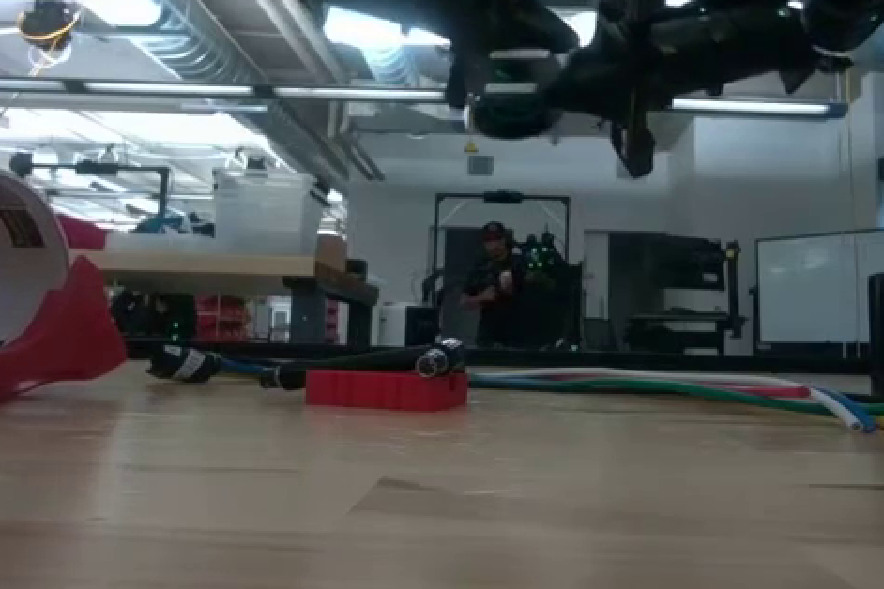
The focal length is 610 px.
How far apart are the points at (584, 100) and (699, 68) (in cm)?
8.7
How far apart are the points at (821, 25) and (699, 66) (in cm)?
10.0
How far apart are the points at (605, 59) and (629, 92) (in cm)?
3.3
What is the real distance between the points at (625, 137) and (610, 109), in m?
0.058
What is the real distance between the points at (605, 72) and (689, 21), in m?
0.078
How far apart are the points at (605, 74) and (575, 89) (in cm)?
2.4
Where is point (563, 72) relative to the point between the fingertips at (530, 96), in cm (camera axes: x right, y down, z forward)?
2.5, -1.6, -0.7
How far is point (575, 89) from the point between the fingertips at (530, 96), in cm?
3.5
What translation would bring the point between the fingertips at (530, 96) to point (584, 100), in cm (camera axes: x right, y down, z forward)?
4.0, 0.5, -0.6
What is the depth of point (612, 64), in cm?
43.5
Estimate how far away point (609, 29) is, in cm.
44.2
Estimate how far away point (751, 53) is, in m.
0.454
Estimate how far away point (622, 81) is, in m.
0.442
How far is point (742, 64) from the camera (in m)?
0.459
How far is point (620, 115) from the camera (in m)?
0.465
